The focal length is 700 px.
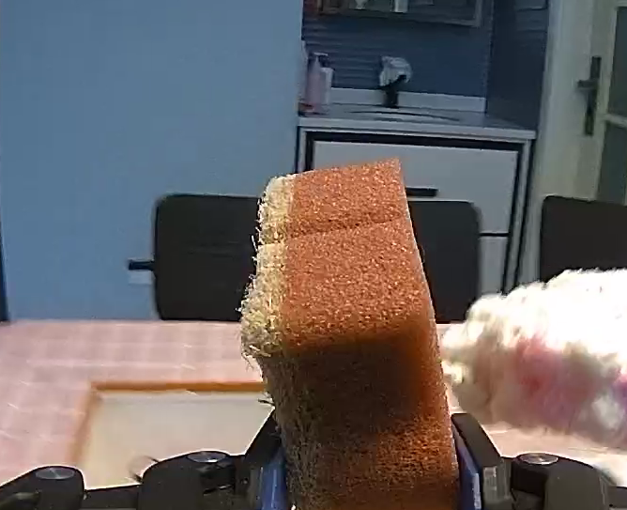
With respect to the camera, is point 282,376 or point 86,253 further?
point 86,253

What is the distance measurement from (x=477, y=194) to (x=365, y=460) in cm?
208.1

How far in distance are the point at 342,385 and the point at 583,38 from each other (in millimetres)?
2132

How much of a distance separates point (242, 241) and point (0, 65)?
1.398 metres

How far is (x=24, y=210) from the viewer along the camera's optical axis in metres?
1.968

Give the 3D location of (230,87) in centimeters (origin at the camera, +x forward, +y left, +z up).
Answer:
(191.6, 23.6, 46.4)

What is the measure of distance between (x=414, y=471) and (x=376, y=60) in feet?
8.127

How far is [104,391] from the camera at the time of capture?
1.356ft

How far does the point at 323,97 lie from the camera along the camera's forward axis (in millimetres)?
2399

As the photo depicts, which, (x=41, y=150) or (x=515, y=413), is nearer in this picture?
(x=515, y=413)

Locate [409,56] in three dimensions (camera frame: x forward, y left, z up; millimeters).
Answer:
(2477, -342, 724)

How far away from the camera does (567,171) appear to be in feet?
6.855

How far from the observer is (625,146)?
5.912 ft

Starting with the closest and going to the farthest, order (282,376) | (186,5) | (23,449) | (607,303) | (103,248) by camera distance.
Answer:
(282,376) < (607,303) < (23,449) < (186,5) < (103,248)

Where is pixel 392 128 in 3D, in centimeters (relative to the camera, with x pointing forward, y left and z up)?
(206.7, -23.4, 37.9)

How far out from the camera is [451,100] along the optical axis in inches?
100.62

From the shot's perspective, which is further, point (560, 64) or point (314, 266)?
point (560, 64)

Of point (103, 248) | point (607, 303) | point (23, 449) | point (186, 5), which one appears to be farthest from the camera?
point (103, 248)

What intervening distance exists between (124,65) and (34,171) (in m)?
0.409

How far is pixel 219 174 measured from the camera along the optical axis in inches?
78.49

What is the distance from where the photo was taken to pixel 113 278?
6.772 feet

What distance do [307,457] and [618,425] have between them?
0.081 m

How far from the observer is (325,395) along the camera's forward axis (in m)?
0.108
